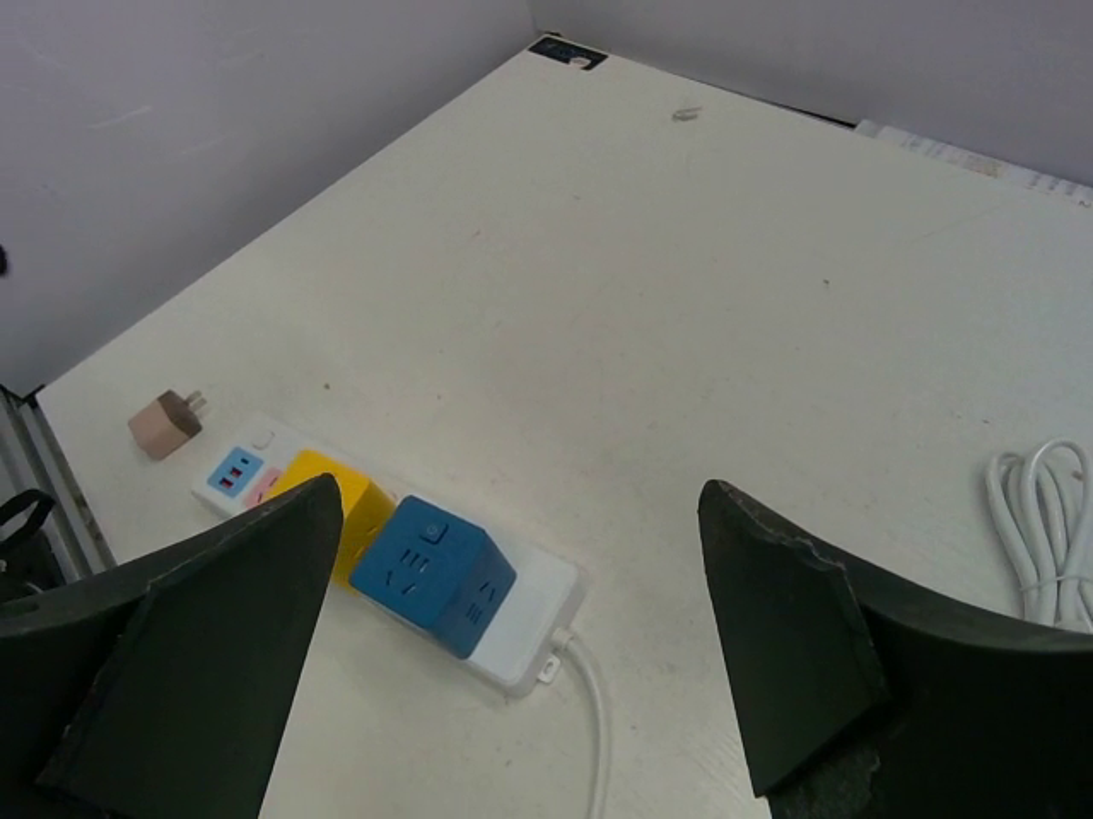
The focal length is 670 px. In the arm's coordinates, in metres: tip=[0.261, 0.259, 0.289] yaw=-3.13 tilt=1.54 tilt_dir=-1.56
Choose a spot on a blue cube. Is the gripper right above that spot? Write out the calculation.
Blue cube: pixel (431, 567)
Going straight down, the gripper lands at: (645, 748)
Error right in the picture ~ -0.095 m
Error up in the picture ~ 0.073 m
Picture right, in the arm's axes = (cos(yaw), sin(yaw)) = (cos(-3.13), sin(-3.13)) = (-1.000, -0.012)
Picture up, in the arm's axes = (-sin(yaw), cos(yaw)) = (0.012, -1.000)
Move = error right * picture right + error up * picture up = -0.095 * (-1.000, -0.012) + 0.073 * (0.012, -1.000) = (0.096, -0.072) m
Target = tip + move = (0.261, 0.259) + (0.096, -0.072) = (0.357, 0.187) m
Distance to move = sqrt(0.096**2 + (-0.072)**2) = 0.120 m
Lined up (within 0.02 m)? 0.120 >= 0.02, so no
